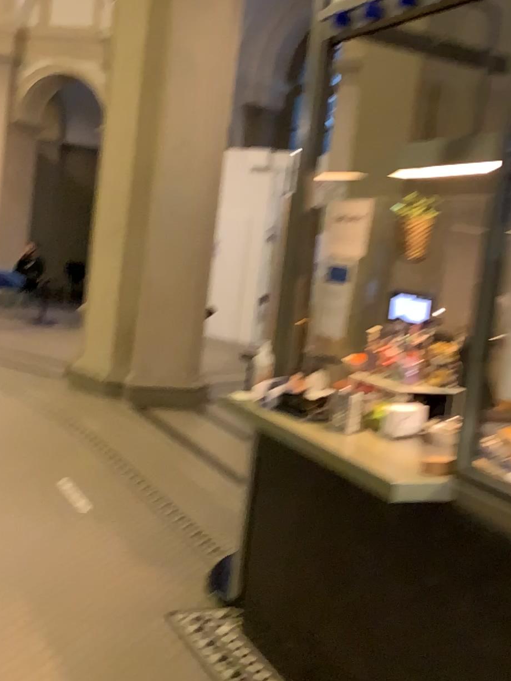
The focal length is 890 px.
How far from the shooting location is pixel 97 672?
321cm

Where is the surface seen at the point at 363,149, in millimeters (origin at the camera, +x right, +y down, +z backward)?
(552, -975, -4474)

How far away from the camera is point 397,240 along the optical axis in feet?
14.2

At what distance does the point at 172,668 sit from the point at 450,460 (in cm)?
138

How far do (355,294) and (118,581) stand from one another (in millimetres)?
1765

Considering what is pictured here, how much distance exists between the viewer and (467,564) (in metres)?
2.39

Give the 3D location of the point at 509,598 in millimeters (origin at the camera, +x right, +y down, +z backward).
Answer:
(641, 649, -2233)

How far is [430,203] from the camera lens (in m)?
4.24

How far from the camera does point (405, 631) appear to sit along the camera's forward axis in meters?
2.60

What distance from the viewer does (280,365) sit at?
368cm

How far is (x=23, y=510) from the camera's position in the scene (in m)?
4.84

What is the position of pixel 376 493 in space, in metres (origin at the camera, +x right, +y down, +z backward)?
(0.34, 0.43, -2.51)

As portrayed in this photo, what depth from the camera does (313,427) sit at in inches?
119

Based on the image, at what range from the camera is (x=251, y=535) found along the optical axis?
11.9 ft
